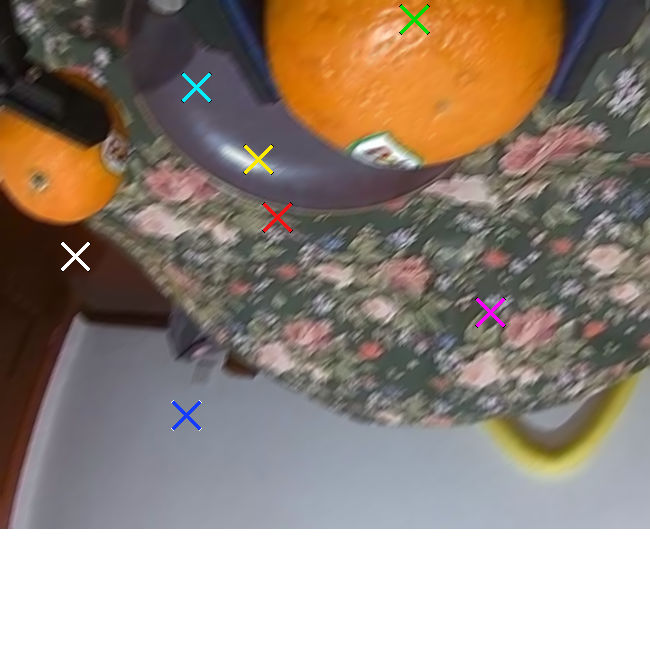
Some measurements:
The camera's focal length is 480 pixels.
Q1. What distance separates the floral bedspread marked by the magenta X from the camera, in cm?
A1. Maybe 45.4 cm.

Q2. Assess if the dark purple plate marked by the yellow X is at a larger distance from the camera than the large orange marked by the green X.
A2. Yep.

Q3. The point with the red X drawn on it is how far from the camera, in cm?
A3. I'd say 36.2 cm.

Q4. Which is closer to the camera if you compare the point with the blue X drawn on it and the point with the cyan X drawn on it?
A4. That would be the point with the cyan X drawn on it.

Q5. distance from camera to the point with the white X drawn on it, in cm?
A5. About 184.5 cm.

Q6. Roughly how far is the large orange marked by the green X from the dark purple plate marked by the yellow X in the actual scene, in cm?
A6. Straight line: 21.8 cm.

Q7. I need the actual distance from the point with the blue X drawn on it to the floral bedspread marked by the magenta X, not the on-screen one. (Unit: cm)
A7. Looks like 153.0 cm.

